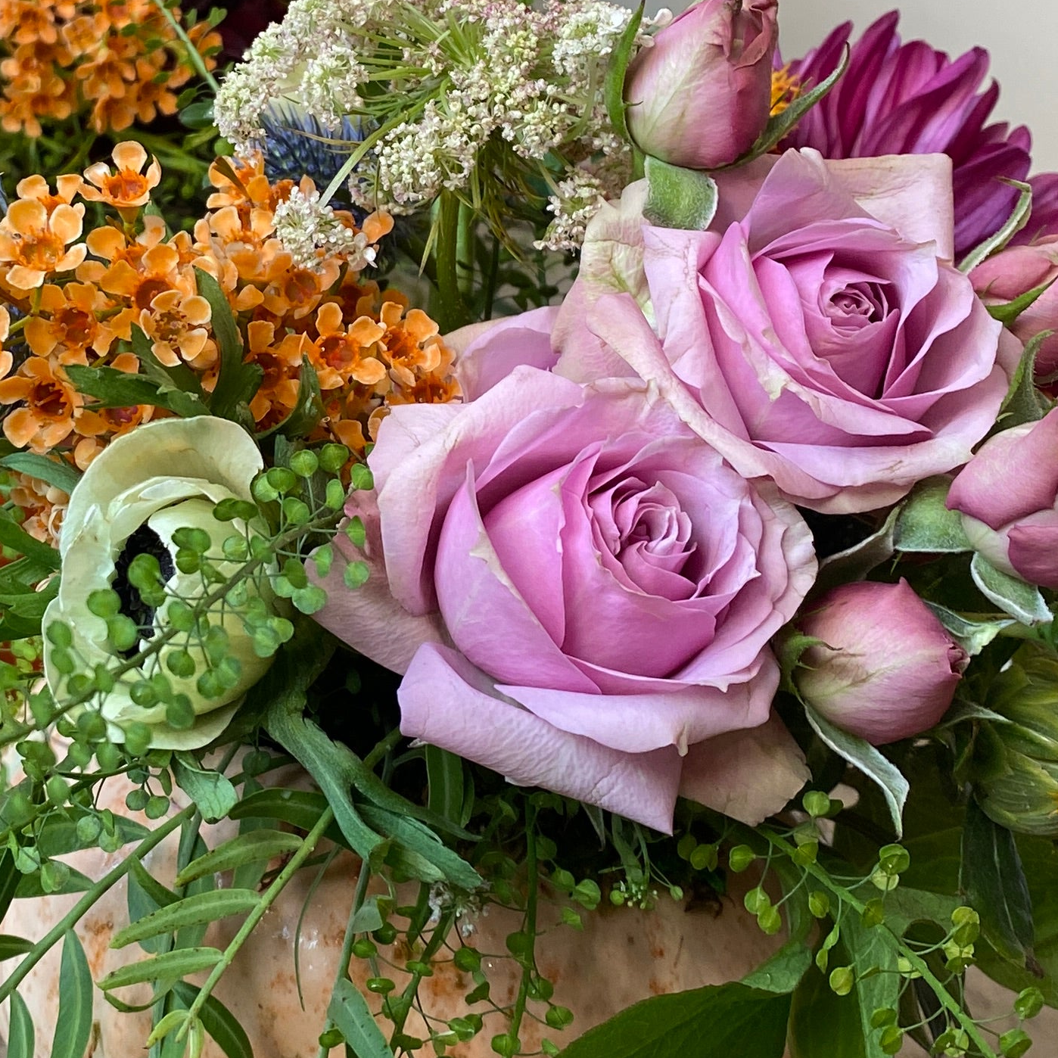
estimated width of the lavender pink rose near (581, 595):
83 millimeters
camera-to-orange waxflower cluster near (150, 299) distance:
425 millimeters
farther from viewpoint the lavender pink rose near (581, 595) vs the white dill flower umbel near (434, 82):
the white dill flower umbel
